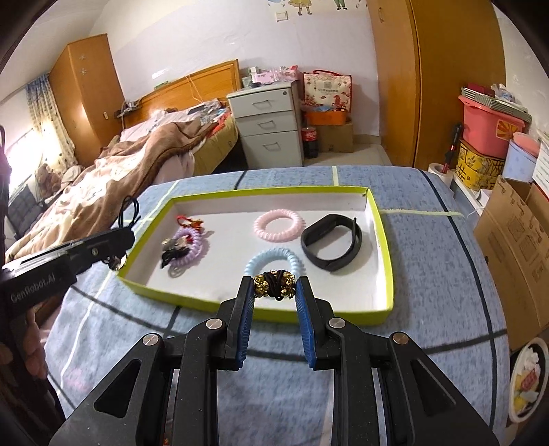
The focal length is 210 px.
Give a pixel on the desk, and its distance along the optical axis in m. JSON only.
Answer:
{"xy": [446, 274], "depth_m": 0.153}

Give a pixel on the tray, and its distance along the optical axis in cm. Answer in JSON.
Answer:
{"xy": [382, 240], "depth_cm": 17.2}

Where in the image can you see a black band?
[331, 247]

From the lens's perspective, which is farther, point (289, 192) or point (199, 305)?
point (289, 192)

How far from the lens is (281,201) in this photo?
10.15 inches

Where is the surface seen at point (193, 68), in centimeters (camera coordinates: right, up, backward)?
(-68.7, 140.7, -133.4)

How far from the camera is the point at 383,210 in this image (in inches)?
9.17

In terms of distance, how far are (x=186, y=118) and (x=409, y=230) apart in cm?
153.7

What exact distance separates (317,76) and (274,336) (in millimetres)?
1539

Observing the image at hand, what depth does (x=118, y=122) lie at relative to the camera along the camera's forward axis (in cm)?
160.3

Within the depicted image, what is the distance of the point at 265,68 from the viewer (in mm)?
1277

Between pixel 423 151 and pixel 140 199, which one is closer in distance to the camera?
pixel 140 199

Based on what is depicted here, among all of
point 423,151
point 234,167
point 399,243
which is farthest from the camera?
point 234,167

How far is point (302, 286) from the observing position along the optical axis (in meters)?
0.103

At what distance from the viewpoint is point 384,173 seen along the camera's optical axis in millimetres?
288

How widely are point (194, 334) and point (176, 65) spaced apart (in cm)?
214.7

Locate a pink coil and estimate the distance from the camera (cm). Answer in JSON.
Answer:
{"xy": [279, 224], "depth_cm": 24.8}

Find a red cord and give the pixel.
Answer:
(187,221)

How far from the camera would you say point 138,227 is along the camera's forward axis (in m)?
0.311

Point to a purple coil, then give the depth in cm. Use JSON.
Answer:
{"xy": [189, 248], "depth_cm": 23.6}

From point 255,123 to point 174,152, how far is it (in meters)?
0.605

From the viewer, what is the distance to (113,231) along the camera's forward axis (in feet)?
0.401

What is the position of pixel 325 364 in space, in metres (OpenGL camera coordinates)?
(0.018, -0.047, -0.062)
